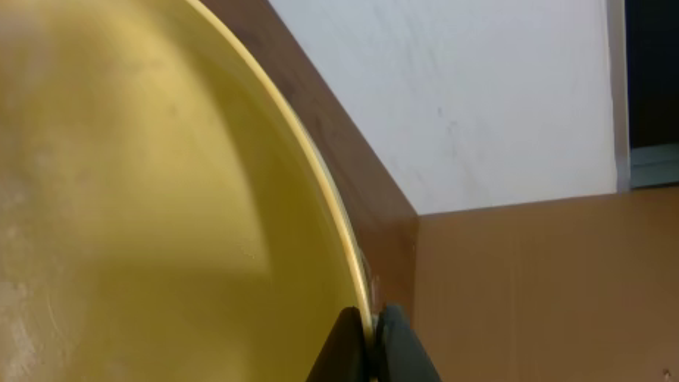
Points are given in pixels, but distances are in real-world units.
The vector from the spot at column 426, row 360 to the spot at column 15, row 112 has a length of 11.5 centimetres.
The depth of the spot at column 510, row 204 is 84.8 centimetres.
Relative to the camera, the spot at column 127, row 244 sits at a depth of 11.8 centimetres.
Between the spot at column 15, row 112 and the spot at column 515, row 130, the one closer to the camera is the spot at column 15, row 112.
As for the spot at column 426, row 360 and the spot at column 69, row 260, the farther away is the spot at column 69, row 260.
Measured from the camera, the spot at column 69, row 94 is 11.5 centimetres away.
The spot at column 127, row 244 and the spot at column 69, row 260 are 1.8 centimetres apart.
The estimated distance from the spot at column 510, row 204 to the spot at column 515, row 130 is 19.8 centimetres.
